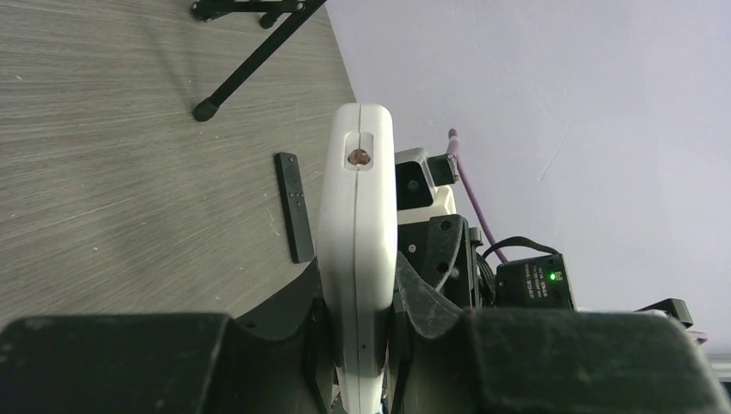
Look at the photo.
depth margin the point at (x=328, y=32) over the slim black bar near (x=294, y=207) ... 23.4cm
depth to the point at (x=662, y=150) ... 64.6cm
depth margin the point at (x=583, y=86) over the point at (x=438, y=296) ... 56.5cm
range to the point at (x=75, y=153) ... 28.7cm
